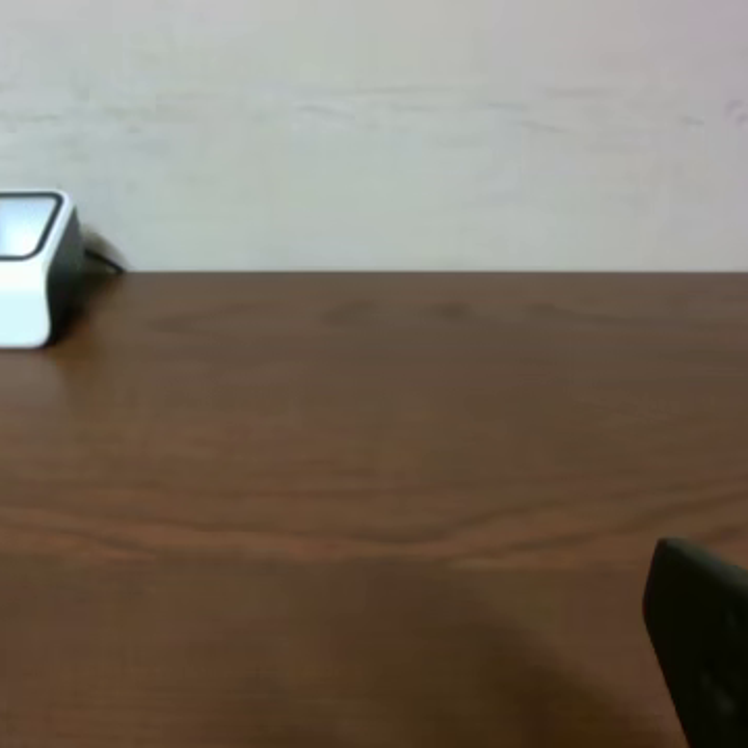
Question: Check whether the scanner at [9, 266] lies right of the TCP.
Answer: nope

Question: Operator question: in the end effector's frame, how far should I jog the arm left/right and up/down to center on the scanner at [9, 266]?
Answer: 191 mm left, 55 mm down

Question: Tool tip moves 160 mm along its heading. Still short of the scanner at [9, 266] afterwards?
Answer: yep

